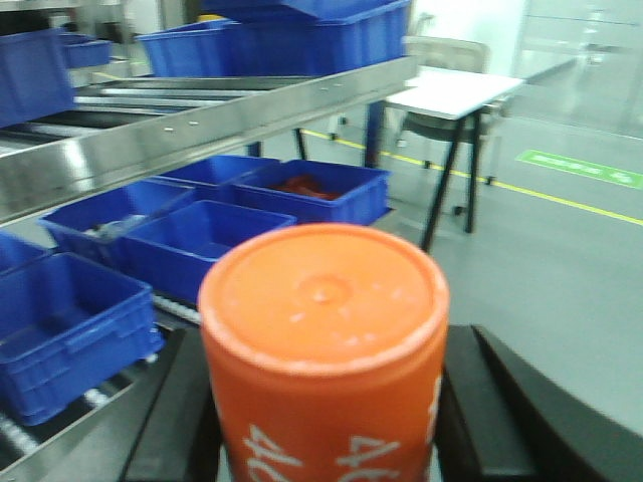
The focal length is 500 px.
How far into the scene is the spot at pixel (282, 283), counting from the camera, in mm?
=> I'd say 92 mm.
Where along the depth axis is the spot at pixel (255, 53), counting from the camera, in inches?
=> Somewhere near 56.2 in.
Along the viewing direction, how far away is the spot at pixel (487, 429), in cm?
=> The depth is 9.7 cm.
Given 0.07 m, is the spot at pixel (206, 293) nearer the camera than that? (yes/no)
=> no
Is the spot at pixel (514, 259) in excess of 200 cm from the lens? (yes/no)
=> yes
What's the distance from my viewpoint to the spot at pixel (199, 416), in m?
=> 0.103 m or so.
